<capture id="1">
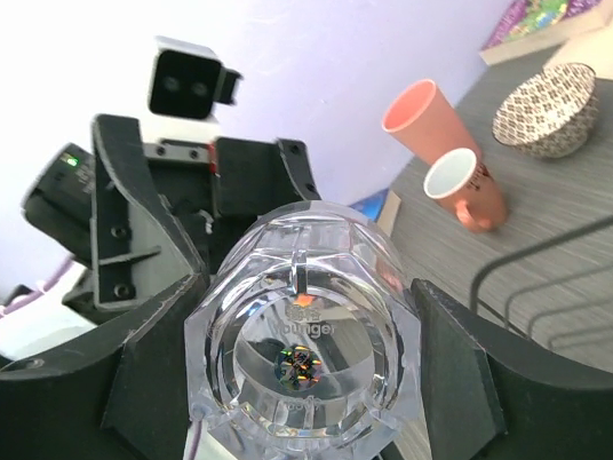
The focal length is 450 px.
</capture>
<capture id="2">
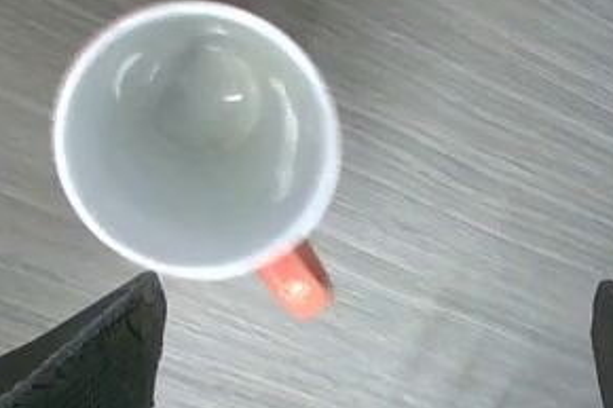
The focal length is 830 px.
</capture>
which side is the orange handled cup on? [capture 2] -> Left
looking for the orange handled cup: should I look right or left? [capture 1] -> Right
